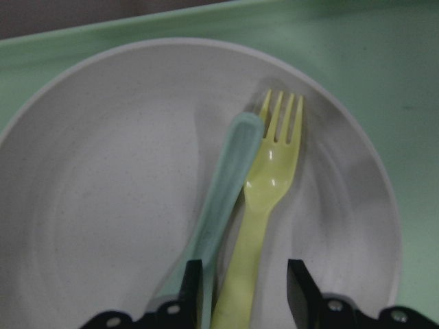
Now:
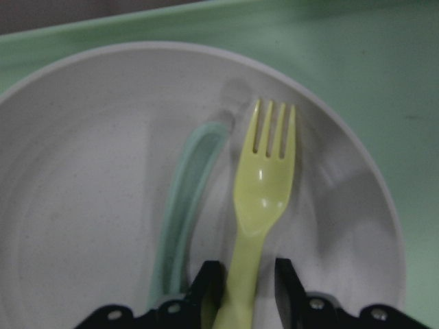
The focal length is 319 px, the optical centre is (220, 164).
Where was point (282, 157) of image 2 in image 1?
[288, 142]
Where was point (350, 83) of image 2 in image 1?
[353, 77]
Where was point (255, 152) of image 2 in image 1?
[265, 137]
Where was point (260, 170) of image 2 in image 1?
[270, 153]
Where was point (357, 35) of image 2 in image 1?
[360, 33]
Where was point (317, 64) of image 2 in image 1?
[324, 59]
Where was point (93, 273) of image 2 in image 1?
[120, 245]
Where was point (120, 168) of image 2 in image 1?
[145, 152]
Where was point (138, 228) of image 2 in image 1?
[160, 206]
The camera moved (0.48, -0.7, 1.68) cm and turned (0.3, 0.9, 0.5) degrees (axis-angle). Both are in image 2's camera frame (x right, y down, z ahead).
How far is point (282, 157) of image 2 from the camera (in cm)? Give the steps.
Match in image 1: (288, 142)
Lens distortion: small
Without the rotation = (288, 142) rotated by (-0.3, -0.9, -0.5) degrees = (283, 143)
Shift in y = 143 − 157 = -14 px
Pixels from centre = 143 − 164 = -21 px
Depth = (focal length × move down − pixels from centre × move ahead) ÷ shift = (319 × (-0.7) − (-21) × 1.68) ÷ (-14) = (-223.3 − (-35.28)) ÷ (-14) = -188.02 ÷ (-14) = 13.4 cm
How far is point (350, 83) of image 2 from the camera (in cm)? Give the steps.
Match in image 1: (353, 77)
Lens distortion: small
Without the rotation = (353, 77) rotated by (-0.3, -0.9, -0.5) degrees = (346, 78)
Shift in y = 78 − 83 = -5 px, too small to triangulate
Depth by eye ≈ 14.9 cm
